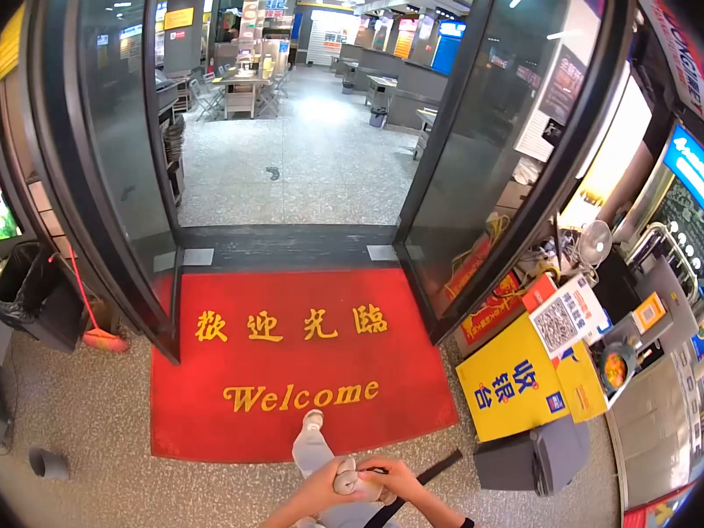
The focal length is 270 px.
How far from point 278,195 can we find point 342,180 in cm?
78.8

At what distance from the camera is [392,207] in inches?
104.29

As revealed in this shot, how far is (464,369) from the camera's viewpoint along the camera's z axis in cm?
148.2

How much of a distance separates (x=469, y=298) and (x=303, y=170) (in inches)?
89.71

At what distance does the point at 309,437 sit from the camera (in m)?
1.019

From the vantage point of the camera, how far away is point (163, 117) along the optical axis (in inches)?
60.35

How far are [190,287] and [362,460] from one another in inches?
64.62

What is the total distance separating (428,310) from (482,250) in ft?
1.852

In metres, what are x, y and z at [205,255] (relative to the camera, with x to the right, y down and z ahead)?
(-1.058, -0.062, 1.750)

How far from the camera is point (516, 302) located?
50.71 inches

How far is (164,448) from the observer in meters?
0.916

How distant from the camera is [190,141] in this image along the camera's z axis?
3.065m

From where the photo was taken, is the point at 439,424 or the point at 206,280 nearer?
the point at 439,424

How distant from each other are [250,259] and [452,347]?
1.561 metres

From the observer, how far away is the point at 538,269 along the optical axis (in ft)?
4.084

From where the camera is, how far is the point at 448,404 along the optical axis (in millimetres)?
1462

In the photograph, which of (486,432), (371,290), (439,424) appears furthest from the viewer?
(371,290)

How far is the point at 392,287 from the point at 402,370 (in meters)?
0.631

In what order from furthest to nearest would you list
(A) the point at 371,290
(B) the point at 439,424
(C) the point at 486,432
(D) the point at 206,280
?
(A) the point at 371,290, (D) the point at 206,280, (B) the point at 439,424, (C) the point at 486,432

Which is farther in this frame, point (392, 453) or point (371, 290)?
point (371, 290)

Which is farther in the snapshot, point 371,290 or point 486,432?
point 371,290

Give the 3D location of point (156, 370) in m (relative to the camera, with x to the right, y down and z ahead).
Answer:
(-1.111, 0.610, 1.159)

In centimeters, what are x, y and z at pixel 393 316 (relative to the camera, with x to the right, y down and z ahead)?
(27.6, 35.3, 178.5)
